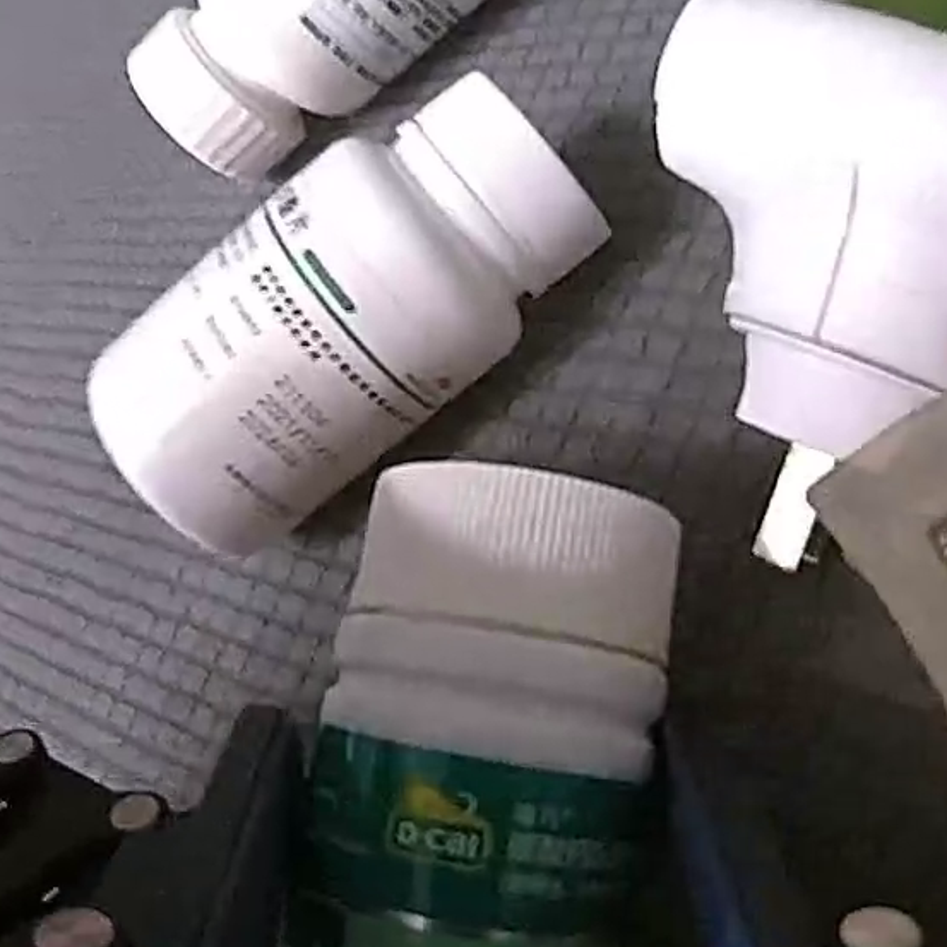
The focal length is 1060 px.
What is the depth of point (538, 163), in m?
0.152
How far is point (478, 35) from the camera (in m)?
0.217
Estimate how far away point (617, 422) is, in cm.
16.3
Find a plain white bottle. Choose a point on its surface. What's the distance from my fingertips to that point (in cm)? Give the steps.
Where the fingertips would meet: pixel (495, 761), depth: about 12.9 cm
Plain white bottle: pixel (369, 291), depth: about 15.1 cm
Forward = object depth - fingertip depth = 15.1 - 12.9 = 2.2 cm
Right of the fingertips: about -1.8 cm
Down from the fingertips: about -6.3 cm
Distance = sqrt(forward^2 + right^2 + down^2) = sqrt(2.2^2 + (-1.8)^2 + (-6.3)^2) = 6.9 cm
